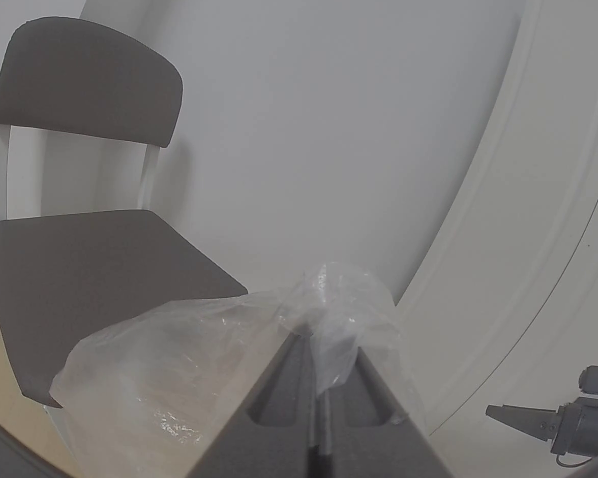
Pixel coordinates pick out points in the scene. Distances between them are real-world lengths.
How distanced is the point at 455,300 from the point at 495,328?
0.486 feet

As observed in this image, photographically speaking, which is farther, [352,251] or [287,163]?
[352,251]

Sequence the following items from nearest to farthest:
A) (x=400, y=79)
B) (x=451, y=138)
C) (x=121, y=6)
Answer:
1. (x=121, y=6)
2. (x=400, y=79)
3. (x=451, y=138)

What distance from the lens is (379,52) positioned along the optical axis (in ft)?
2.188

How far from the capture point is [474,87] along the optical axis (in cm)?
76.7

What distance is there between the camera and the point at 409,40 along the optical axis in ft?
2.154

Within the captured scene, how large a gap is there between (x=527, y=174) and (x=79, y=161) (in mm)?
1153

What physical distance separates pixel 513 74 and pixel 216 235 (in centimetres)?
108.7

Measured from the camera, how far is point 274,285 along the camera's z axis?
39.46 inches

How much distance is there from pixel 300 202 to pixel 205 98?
0.442 m

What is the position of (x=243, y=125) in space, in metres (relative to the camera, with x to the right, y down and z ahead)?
(-0.168, -0.329, 0.716)

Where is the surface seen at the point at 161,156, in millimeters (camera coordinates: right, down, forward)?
(-413, -233, 709)

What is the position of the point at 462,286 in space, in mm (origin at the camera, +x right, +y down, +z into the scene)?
(450, 148, 657)

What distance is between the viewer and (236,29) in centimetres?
57.9

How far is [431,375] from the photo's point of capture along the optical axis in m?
0.683

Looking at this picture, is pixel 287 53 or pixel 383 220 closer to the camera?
pixel 287 53

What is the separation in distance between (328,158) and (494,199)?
1.687 ft

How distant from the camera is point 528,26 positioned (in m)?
0.460

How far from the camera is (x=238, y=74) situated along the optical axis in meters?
0.643

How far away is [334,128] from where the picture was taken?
768 millimetres

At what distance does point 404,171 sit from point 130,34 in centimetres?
97.7

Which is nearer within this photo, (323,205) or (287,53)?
(287,53)

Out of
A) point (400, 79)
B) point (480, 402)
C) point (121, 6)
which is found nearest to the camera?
point (121, 6)
